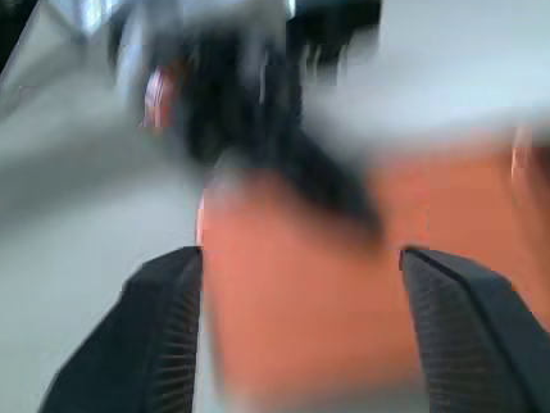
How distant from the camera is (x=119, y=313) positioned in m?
0.070

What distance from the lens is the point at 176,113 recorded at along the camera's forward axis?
0.709 ft

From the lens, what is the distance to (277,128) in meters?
0.206

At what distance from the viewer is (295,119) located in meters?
0.210

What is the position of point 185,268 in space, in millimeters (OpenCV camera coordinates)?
(-15, 10, 83)

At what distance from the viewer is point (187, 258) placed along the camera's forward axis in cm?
8.9

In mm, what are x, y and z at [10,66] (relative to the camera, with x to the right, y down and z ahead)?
(-227, -121, 431)

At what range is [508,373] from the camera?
0.204 feet

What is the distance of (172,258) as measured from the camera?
0.298 feet

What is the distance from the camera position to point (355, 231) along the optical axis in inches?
7.43

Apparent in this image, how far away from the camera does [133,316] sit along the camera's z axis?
0.069 meters
